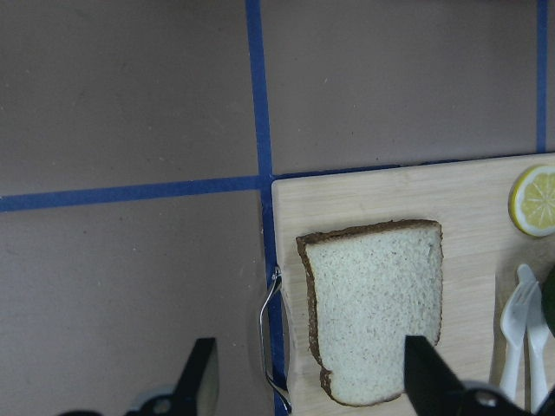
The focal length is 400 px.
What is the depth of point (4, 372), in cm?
26.6
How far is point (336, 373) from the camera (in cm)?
29.6
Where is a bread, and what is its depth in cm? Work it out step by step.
Position in the image: (375, 308)
Opposite edges: (367, 226), (389, 399)
Span in pixels = sqrt((389 - 367)^2 + (399 - 226)^2) = 174 px
Real span ≈ 13.6 cm
Depth = focal length * real span / span in pixels = 400 * 13.6 / 174 = 31.3 cm
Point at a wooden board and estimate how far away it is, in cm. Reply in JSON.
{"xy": [381, 195], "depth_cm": 29.7}
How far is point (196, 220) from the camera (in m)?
0.282
